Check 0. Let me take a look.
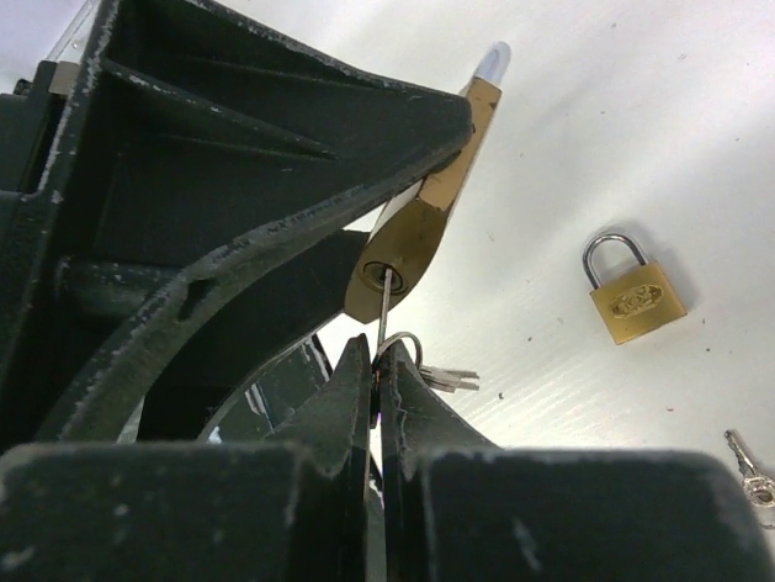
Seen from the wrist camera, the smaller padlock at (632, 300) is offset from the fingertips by 13 centimetres right.
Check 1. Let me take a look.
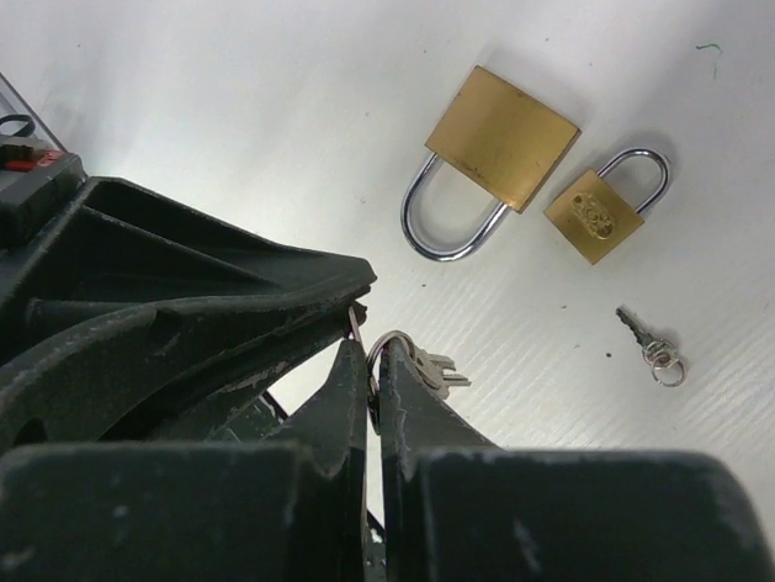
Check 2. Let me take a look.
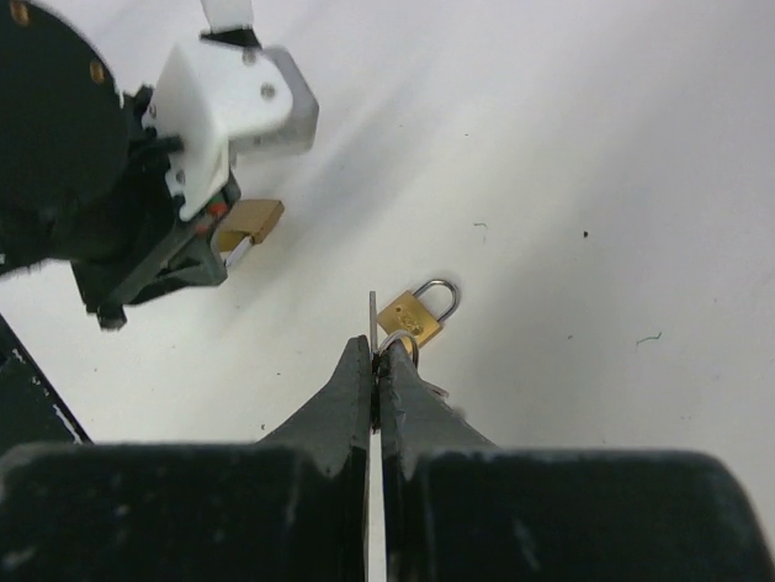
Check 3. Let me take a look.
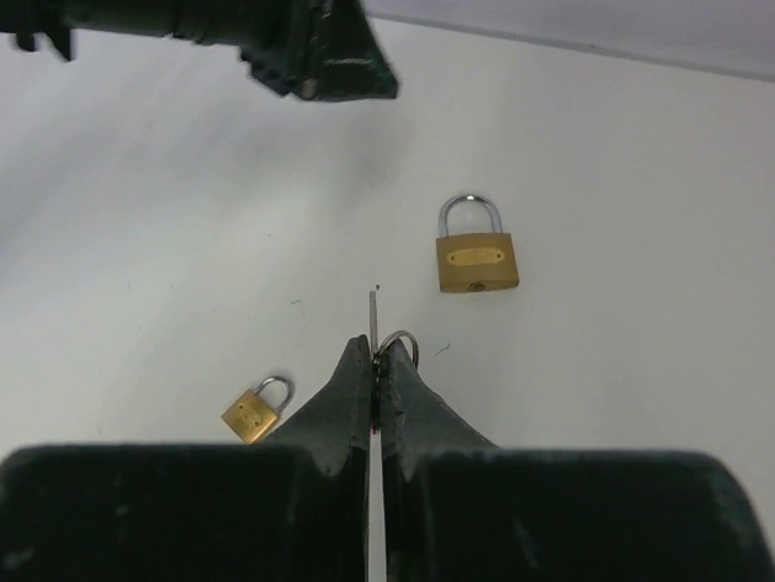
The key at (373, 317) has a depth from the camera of 46 centimetres.
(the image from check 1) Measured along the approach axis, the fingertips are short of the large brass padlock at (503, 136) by 15 centimetres.
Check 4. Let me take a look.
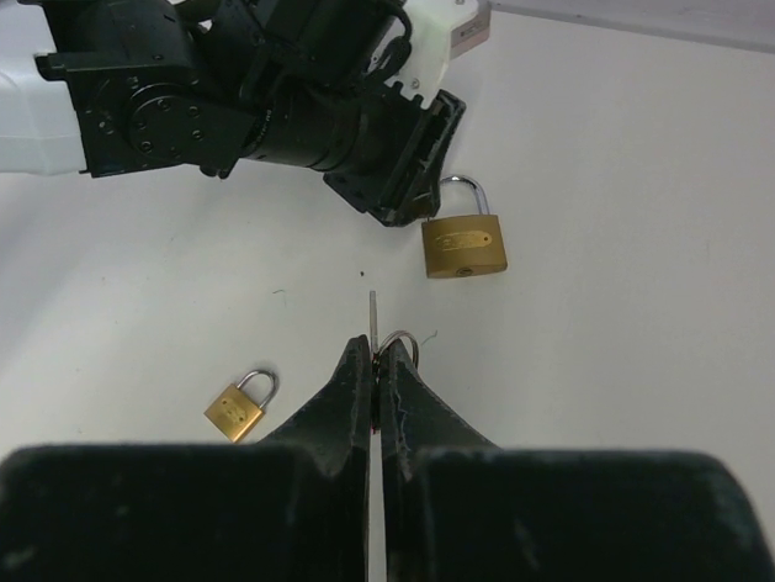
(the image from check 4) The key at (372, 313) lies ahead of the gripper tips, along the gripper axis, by 18 centimetres.
